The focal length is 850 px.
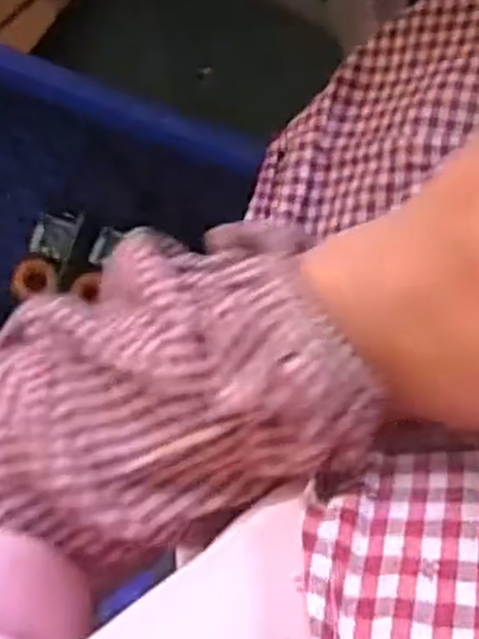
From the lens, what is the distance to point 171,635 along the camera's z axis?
0.699 feet

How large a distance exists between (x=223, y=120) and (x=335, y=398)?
3.213 feet

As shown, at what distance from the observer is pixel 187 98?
1.137 m

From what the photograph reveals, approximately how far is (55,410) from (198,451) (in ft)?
0.158

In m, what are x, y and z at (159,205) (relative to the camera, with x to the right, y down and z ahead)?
(-0.098, -0.147, 1.085)

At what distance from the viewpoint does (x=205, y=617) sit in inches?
8.38

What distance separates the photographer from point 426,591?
0.200 m

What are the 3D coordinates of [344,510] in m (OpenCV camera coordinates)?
(0.027, 0.046, 0.217)

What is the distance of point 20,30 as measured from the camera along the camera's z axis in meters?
1.120

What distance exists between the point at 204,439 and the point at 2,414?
2.63 inches

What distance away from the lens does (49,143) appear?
3.505 feet

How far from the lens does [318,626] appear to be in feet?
0.635

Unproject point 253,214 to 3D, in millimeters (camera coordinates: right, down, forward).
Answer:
(9, -59, 463)

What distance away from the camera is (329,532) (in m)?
0.212

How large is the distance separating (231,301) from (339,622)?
0.089m

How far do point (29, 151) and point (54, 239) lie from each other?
0.171 metres

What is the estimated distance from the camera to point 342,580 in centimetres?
20.4
